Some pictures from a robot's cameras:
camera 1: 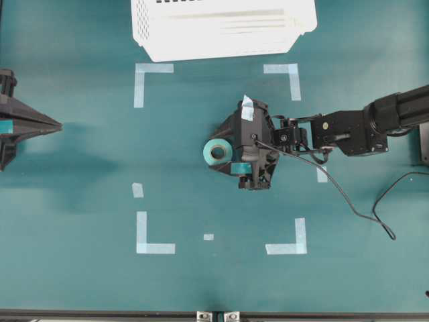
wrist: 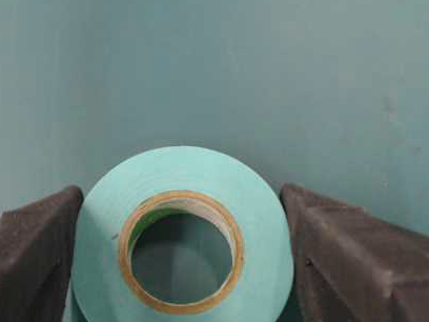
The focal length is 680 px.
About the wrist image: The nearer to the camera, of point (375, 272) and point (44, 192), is point (375, 272).
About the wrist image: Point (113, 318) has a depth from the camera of six inches.
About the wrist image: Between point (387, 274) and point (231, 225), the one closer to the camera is point (387, 274).
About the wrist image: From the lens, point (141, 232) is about seven inches away.
